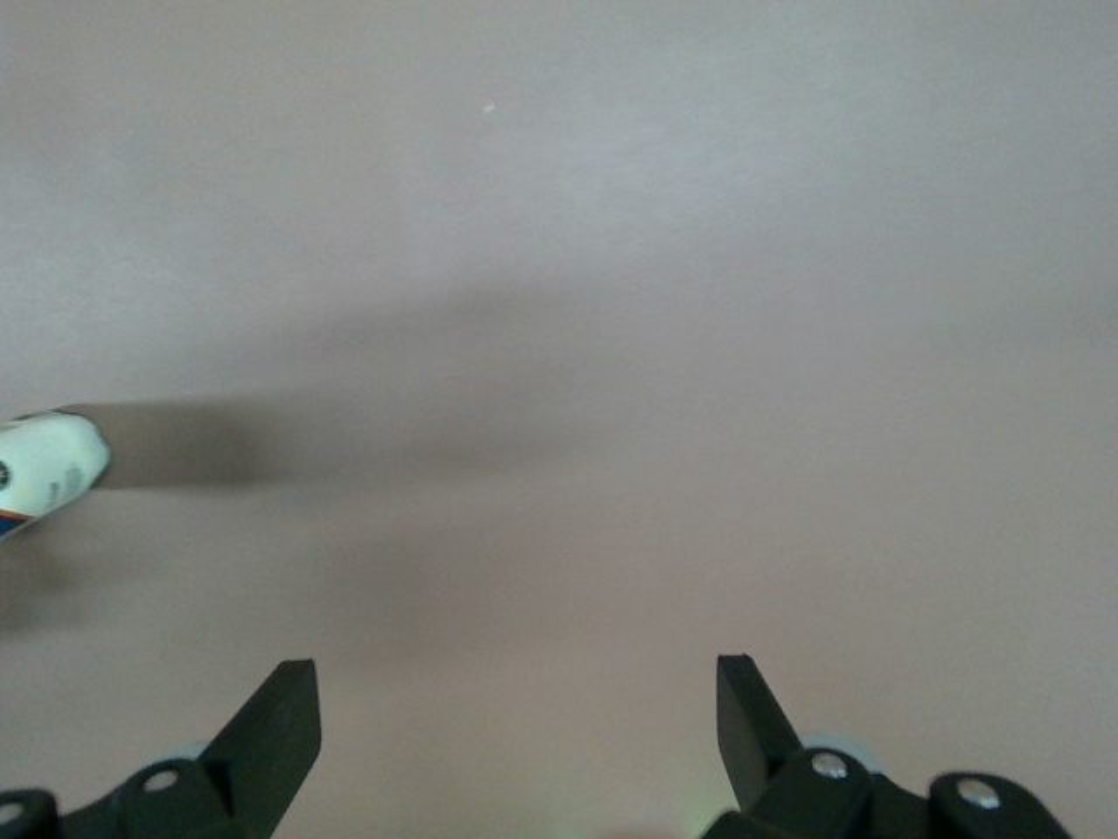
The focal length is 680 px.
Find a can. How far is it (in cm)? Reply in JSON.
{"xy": [44, 469], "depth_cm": 47.5}
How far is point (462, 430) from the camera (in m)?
0.555
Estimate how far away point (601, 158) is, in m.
0.499
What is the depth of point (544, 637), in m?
0.610
